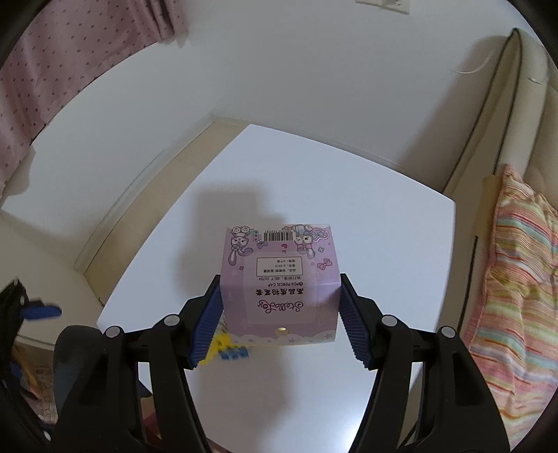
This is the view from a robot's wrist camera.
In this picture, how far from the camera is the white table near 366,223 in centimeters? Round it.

23

